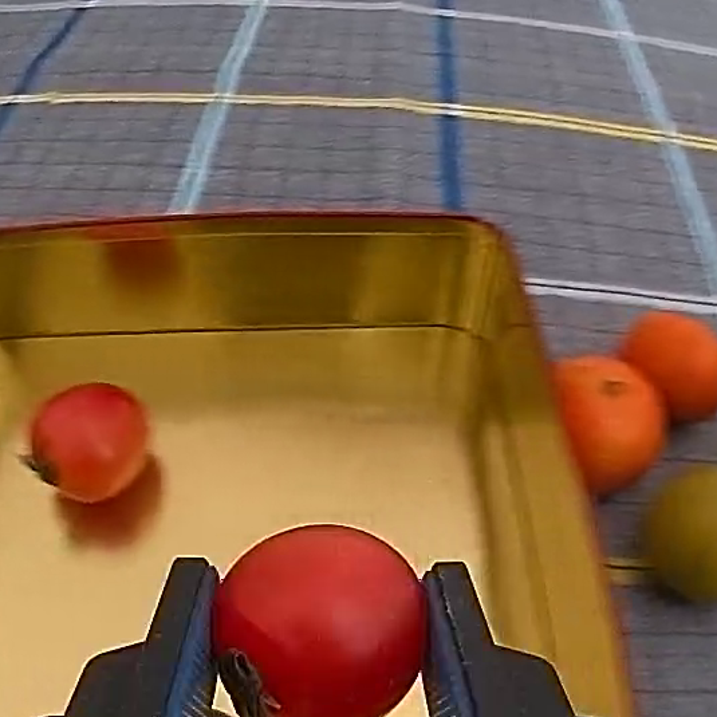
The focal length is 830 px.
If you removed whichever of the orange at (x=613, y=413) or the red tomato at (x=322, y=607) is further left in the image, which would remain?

the orange

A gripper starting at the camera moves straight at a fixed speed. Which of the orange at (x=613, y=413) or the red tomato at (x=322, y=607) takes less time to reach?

the red tomato

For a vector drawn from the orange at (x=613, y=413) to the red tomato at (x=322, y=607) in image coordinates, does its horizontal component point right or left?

left

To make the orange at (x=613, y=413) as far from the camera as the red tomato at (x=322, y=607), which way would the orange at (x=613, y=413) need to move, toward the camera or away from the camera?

toward the camera

